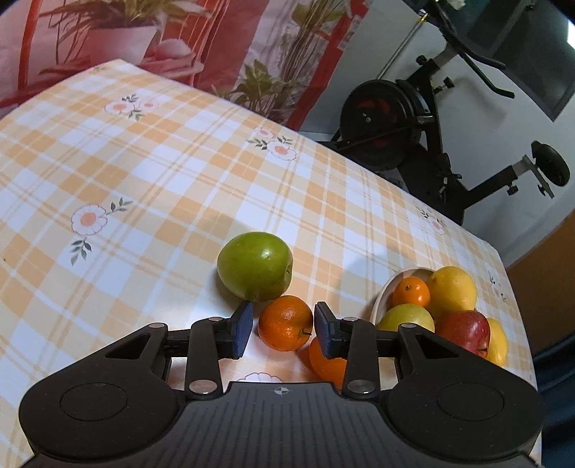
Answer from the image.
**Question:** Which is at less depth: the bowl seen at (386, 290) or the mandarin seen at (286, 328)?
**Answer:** The mandarin

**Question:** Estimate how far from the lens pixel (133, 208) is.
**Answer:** 0.186 m

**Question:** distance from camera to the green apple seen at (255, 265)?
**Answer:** 0.154 m

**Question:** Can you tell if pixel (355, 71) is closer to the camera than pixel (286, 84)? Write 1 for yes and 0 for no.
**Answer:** 0

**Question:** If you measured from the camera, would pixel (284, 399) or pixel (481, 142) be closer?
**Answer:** Pixel (284, 399)

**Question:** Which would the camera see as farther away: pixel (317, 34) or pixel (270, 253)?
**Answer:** Pixel (317, 34)

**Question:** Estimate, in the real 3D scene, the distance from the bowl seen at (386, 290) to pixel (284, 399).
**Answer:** 0.173 m

